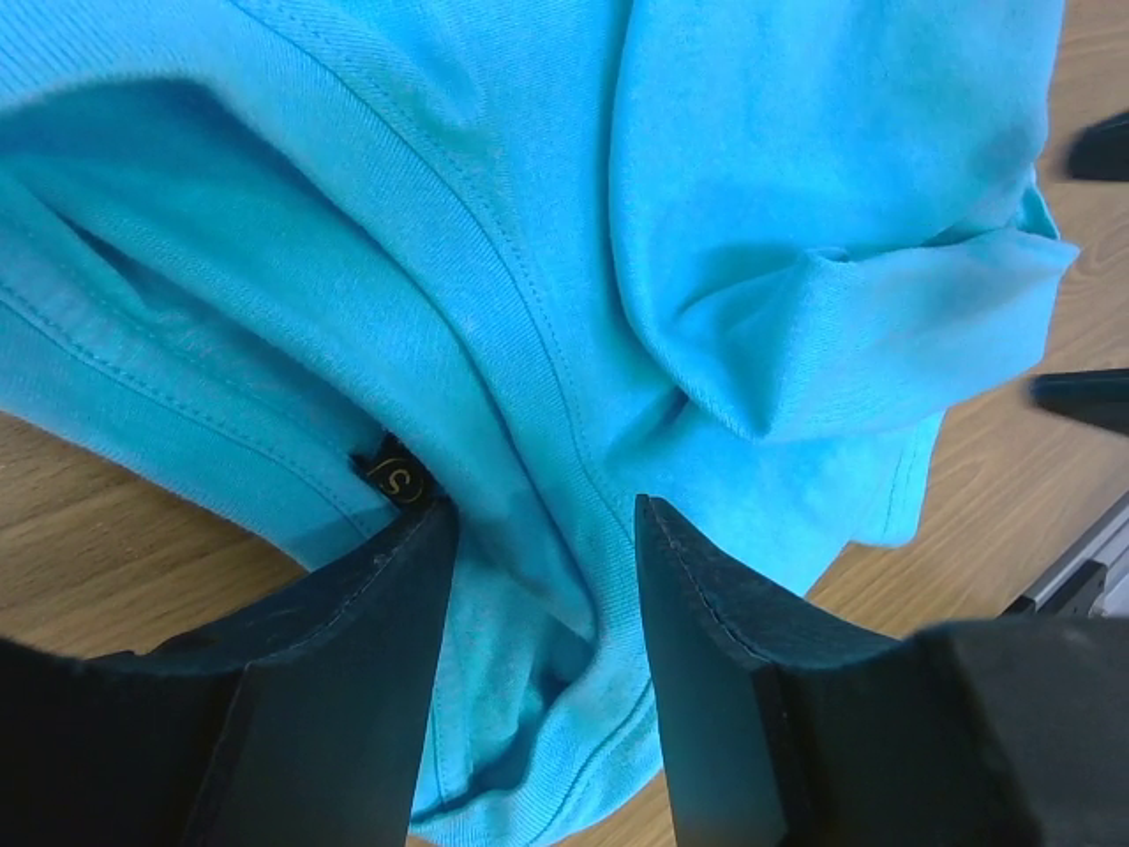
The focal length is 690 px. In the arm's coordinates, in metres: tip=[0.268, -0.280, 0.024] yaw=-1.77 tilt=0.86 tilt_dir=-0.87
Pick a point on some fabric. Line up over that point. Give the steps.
Fabric: at (692, 254)
Going straight down, the gripper lands at: (531, 502)
Offset right in the picture: about 0.047 m
Offset up in the picture: about 0.052 m
Picture right, in the arm's axes = (cos(yaw), sin(yaw)) = (cos(-1.77), sin(-1.77)) = (-0.198, -0.980)
Picture up, in the arm's axes = (-sin(yaw), cos(yaw)) = (0.980, -0.198)
Move = offset right * picture right + offset up * picture up = 0.047 * (-0.198, -0.980) + 0.052 * (0.980, -0.198) = (0.042, -0.056) m
Target = tip + move = (0.268, -0.280) + (0.042, -0.056) = (0.310, -0.336) m
Distance to move = sqrt(0.042^2 + (-0.056)^2) = 0.070 m
Already lined up (within 0.02 m)? 0.070 >= 0.02, so no
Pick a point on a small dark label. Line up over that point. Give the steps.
Small dark label: at (397, 475)
Going straight down, the gripper lands at: (531, 502)
Offset right in the picture: about -0.029 m
Offset up in the picture: about 0.011 m
Picture right, in the arm's axes = (cos(yaw), sin(yaw)) = (cos(-1.77), sin(-1.77)) = (-0.198, -0.980)
Picture up, in the arm's axes = (-sin(yaw), cos(yaw)) = (0.980, -0.198)
Move = offset right * picture right + offset up * picture up = -0.029 * (-0.198, -0.980) + 0.011 * (0.980, -0.198) = (0.017, 0.026) m
Target = tip + move = (0.268, -0.280) + (0.017, 0.026) = (0.285, -0.254) m
Distance to move = sqrt(0.017^2 + 0.026^2) = 0.031 m
Already lined up (within 0.02 m)? 0.031 >= 0.02, so no
